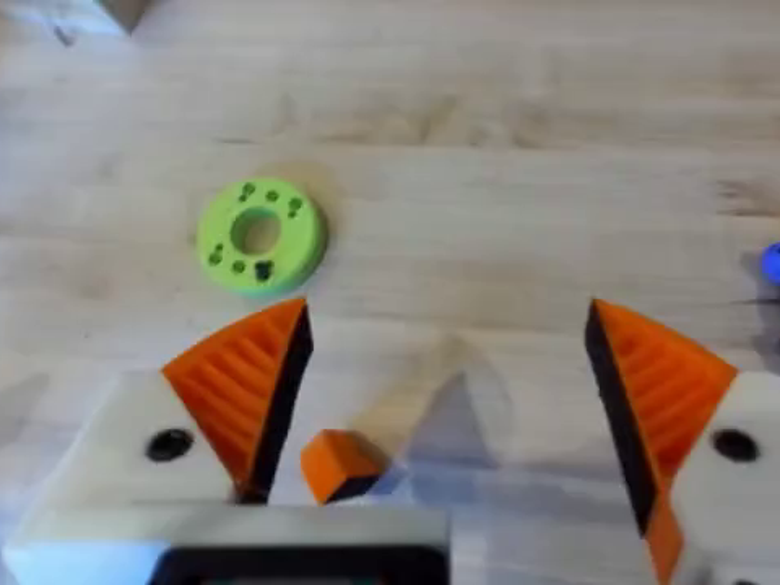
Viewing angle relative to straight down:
20 deg
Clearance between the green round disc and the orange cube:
9.9 cm
